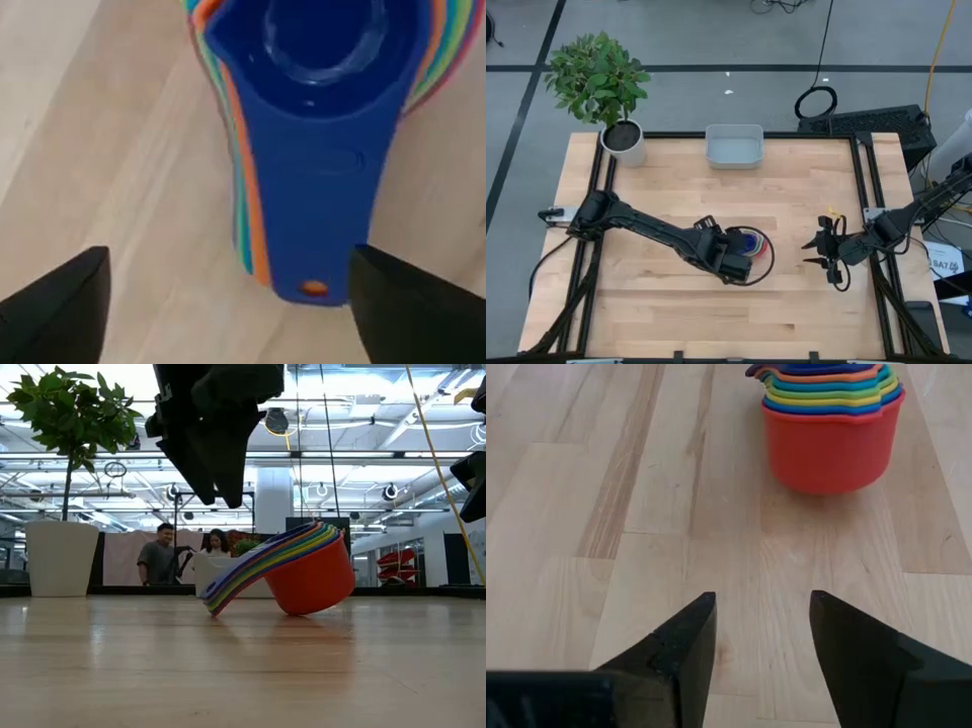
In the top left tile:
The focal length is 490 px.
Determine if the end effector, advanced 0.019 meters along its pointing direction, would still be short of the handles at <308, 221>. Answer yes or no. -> Yes.
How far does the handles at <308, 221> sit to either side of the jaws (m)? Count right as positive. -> 0.028
